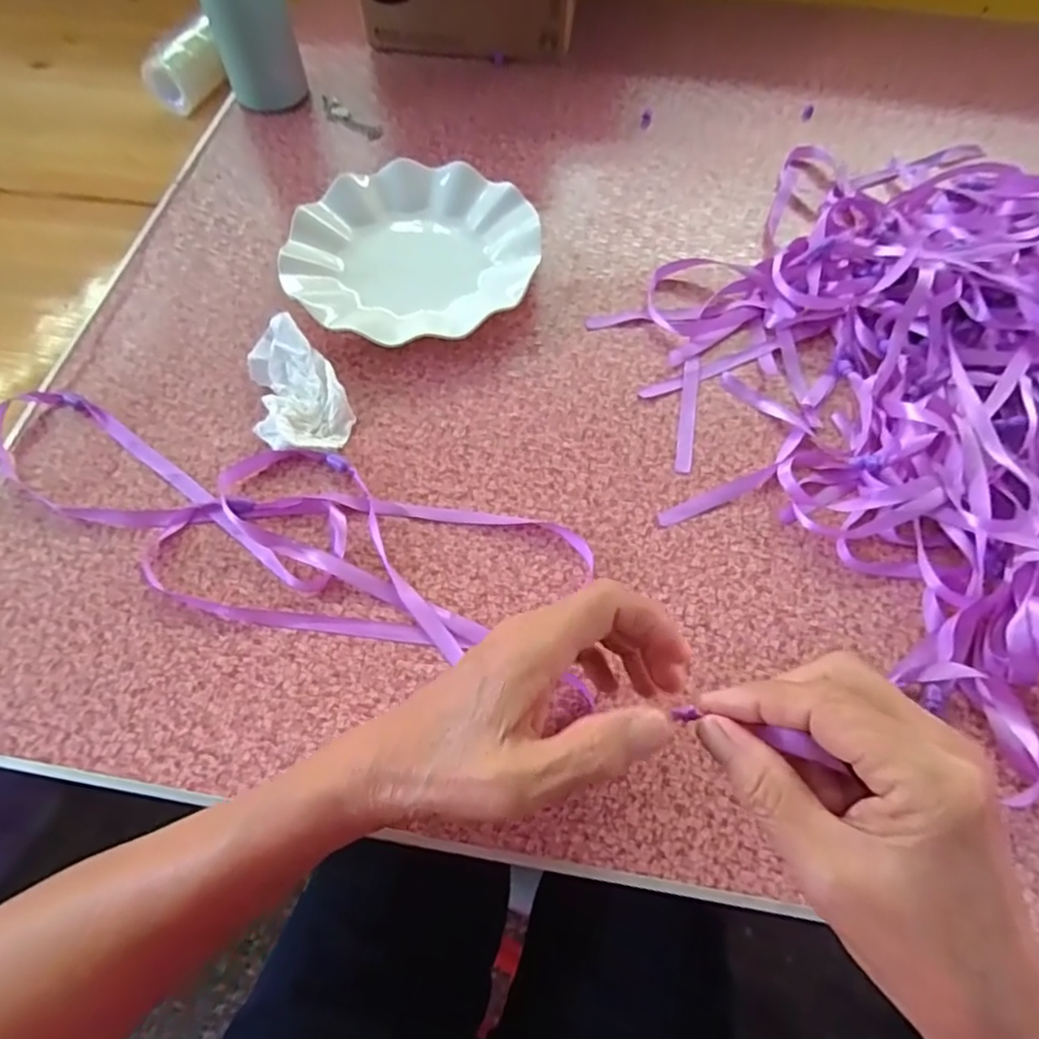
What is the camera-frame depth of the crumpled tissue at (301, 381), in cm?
41.5
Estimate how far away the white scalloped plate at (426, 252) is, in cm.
47.7
